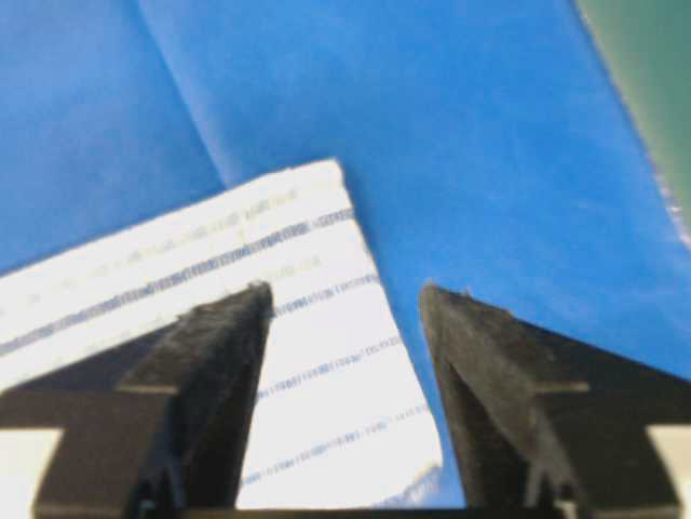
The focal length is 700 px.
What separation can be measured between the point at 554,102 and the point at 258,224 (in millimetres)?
145

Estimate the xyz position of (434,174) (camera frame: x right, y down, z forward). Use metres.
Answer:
(0.040, -0.041, 0.300)

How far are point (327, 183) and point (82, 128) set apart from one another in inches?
4.04

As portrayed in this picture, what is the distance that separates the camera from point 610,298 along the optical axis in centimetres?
29.8

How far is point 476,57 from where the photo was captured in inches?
12.41

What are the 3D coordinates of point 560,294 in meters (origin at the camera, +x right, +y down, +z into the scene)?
(0.092, 0.010, 0.295)

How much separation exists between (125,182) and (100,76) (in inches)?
1.88

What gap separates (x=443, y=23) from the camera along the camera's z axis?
0.317 meters

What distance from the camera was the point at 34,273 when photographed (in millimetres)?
270

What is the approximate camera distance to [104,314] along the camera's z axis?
26.9 centimetres

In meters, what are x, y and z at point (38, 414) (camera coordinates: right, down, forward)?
(-0.034, 0.016, 0.079)

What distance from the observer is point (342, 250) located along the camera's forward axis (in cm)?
28.2

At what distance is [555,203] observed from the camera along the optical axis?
304mm

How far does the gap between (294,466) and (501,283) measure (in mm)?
112

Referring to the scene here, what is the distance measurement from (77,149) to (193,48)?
2.58 inches

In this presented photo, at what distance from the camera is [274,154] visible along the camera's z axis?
293 millimetres

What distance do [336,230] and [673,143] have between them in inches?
6.37

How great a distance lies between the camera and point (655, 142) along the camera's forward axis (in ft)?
1.040
